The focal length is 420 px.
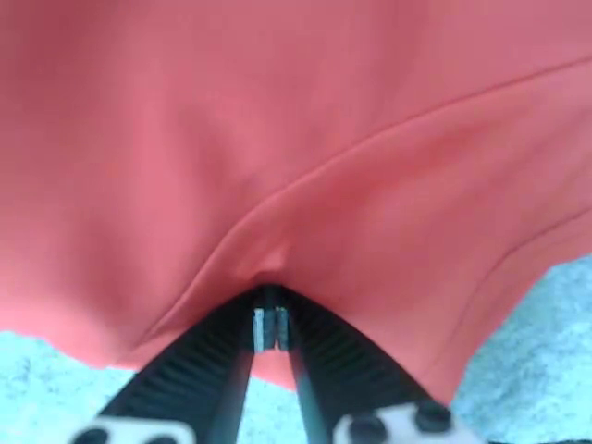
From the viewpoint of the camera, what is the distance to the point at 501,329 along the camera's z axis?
0.14 m

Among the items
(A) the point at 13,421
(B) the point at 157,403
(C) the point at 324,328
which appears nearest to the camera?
(B) the point at 157,403

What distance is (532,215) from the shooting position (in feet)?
0.38

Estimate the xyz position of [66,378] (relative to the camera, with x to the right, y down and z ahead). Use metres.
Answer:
(-0.069, 0.047, 0.127)

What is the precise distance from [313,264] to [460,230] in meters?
0.04

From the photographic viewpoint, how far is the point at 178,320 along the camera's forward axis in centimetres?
12.3

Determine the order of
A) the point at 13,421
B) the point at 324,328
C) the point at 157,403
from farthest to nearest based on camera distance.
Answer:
the point at 13,421, the point at 324,328, the point at 157,403

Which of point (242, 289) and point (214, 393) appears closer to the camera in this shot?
point (214, 393)

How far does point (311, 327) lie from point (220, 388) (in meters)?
0.03

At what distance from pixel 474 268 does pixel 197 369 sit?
3.20 inches

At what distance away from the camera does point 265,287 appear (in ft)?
0.40

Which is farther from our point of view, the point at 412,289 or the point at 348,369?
the point at 412,289

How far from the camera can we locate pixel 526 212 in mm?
116

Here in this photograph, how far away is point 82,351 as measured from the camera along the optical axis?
119 mm

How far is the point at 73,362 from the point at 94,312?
21 mm

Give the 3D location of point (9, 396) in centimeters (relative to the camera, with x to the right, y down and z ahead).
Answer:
(-8.8, 5.4, 12.9)

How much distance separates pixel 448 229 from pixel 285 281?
0.05 metres

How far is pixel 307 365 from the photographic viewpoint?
9.5cm

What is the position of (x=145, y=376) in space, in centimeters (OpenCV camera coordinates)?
(-3.2, 3.3, 9.1)

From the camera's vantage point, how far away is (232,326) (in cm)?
10.8

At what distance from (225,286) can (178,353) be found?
28 mm

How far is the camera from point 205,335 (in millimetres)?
104

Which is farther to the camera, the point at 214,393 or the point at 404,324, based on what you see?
the point at 404,324
